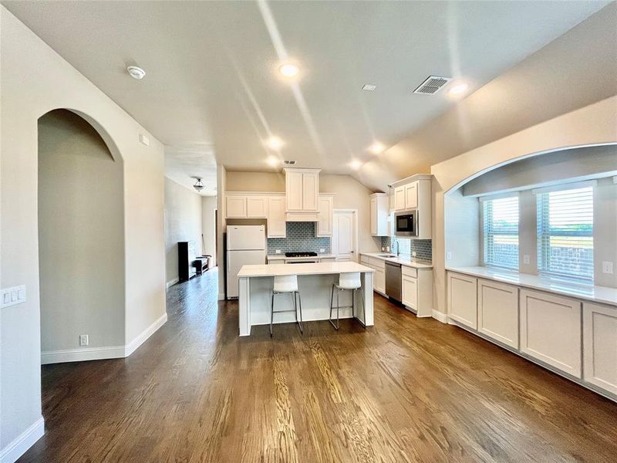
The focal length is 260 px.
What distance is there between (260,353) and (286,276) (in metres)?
1.04

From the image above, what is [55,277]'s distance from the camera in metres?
2.79

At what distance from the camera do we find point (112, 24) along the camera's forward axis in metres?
1.75

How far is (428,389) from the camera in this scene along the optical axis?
2.37 meters

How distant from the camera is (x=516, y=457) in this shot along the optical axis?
1659 mm

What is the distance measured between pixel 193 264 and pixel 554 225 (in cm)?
858

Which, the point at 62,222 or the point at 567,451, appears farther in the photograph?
the point at 62,222

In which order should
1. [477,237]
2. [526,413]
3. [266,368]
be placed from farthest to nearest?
1. [477,237]
2. [266,368]
3. [526,413]

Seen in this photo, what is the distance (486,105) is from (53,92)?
395 centimetres

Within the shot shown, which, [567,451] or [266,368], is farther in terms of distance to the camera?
[266,368]

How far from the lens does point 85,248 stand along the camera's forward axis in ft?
9.39

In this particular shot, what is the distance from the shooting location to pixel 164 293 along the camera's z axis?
4152 mm

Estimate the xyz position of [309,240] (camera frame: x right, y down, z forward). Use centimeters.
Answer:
(3, 22, 632)

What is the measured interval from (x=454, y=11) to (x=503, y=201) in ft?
10.2

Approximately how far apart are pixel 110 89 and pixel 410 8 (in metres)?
2.77

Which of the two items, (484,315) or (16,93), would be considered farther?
(484,315)

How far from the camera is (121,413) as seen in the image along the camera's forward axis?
6.87 ft

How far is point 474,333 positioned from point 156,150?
208 inches

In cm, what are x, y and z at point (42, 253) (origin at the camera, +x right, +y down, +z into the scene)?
(-285, 23, 276)

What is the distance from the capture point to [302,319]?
13.7 feet

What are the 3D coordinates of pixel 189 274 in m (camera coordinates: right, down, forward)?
(-3.61, 1.30, 7.84)

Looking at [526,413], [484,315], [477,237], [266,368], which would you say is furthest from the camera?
[477,237]

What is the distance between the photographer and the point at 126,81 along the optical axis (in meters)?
2.43
